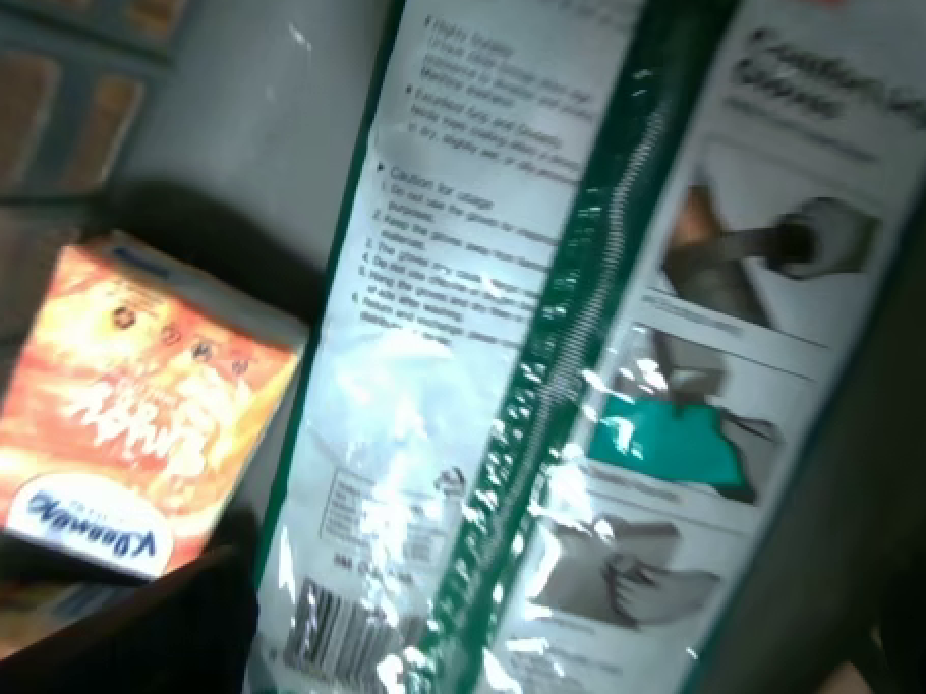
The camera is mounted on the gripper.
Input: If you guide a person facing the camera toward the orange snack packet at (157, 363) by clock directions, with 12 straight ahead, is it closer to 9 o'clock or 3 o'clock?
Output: 3 o'clock.
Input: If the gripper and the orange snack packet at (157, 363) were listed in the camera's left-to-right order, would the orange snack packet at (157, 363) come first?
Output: Yes.
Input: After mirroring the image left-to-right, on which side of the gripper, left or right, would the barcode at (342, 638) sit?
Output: Right.
